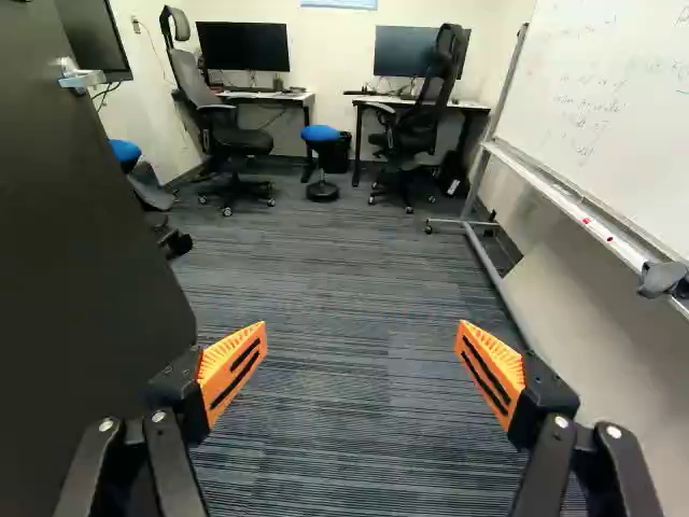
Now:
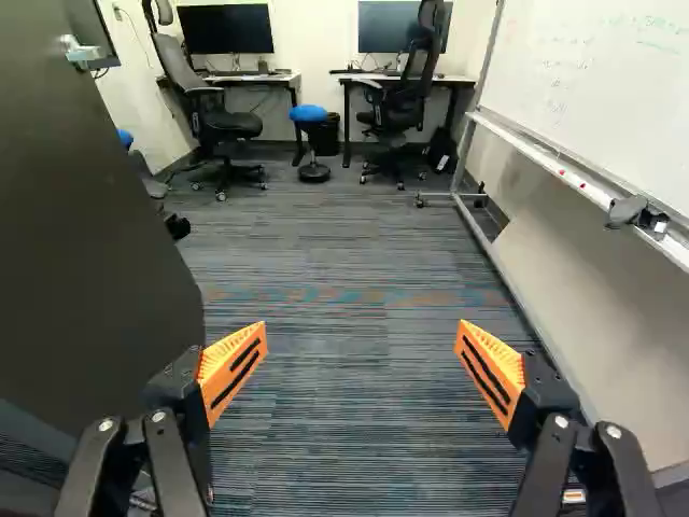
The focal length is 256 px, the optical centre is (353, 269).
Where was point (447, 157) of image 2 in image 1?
[458, 182]
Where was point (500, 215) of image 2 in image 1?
[512, 248]
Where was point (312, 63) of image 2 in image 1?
[328, 82]
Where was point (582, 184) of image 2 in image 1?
[609, 238]
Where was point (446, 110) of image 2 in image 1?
[458, 135]
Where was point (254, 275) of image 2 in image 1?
[253, 299]
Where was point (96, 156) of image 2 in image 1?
[87, 186]
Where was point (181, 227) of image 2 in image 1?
[182, 244]
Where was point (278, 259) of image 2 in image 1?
[279, 282]
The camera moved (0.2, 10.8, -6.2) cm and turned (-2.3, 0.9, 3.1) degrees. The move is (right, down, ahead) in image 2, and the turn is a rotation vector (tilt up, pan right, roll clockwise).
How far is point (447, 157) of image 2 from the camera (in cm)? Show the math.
Match in image 1: (458, 182)
Lens distortion: small
With the camera's turn undone = (458, 182) rotated by (2.3, -0.9, -3.1) degrees = (450, 165)
Shift in y = 165 - 157 = 8 px, too small to triangulate
Estimated depth ≈ 253.9 cm
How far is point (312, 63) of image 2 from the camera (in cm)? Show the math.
Match in image 1: (328, 82)
Lens distortion: small
With the camera's turn undone = (328, 82) rotated by (2.3, -0.9, -3.1) degrees = (312, 67)
Shift in y = 67 - 63 = 4 px, too small to triangulate
Estimated depth ≈ 263.8 cm
